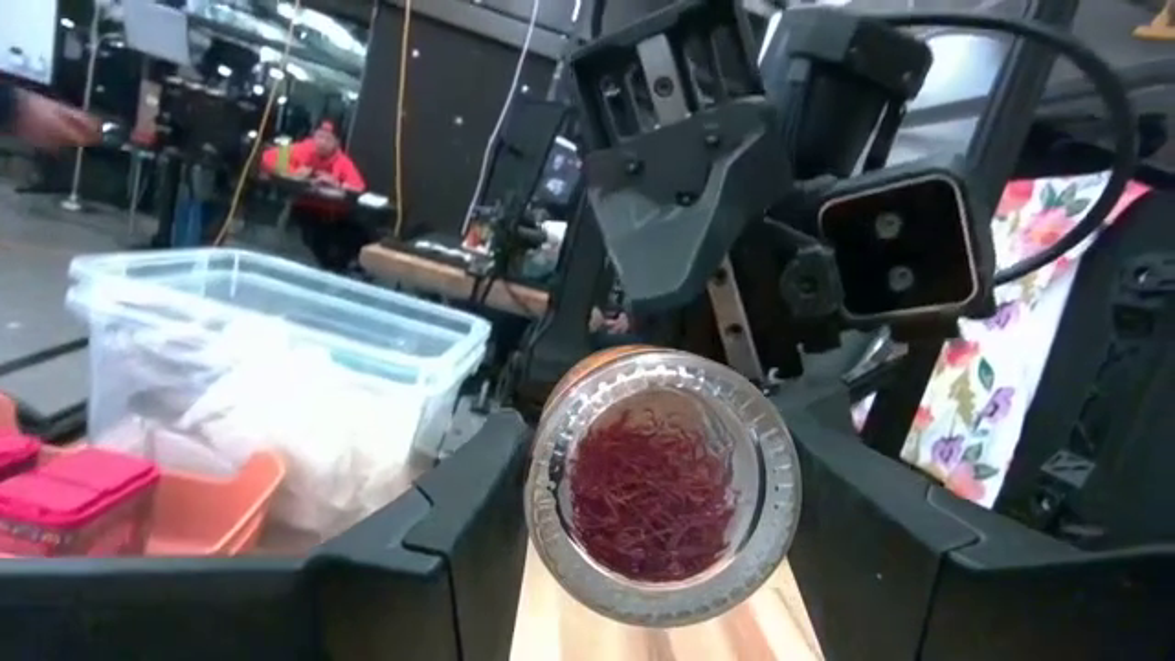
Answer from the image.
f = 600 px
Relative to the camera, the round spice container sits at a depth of 8.8 centimeters.
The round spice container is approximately 4.0 centimeters in width.
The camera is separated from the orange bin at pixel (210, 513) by 40.2 centimeters.
